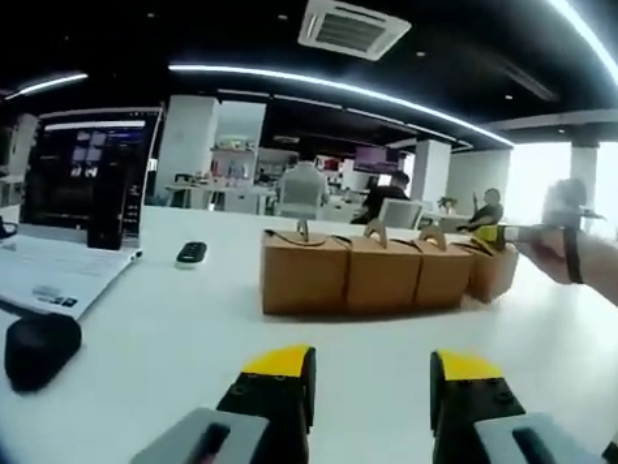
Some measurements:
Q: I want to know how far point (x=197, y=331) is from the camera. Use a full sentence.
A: The estimated depth of point (x=197, y=331) from the camera is 25.0 centimetres.
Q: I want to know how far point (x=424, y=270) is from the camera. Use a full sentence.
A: The estimated depth of point (x=424, y=270) from the camera is 33.9 centimetres.
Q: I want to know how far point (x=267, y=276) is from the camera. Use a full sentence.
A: The estimated depth of point (x=267, y=276) from the camera is 30.3 centimetres.
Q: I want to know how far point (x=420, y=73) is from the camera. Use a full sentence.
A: The estimated depth of point (x=420, y=73) from the camera is 292.2 centimetres.
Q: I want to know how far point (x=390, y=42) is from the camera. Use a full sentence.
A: The estimated depth of point (x=390, y=42) from the camera is 212.5 centimetres.
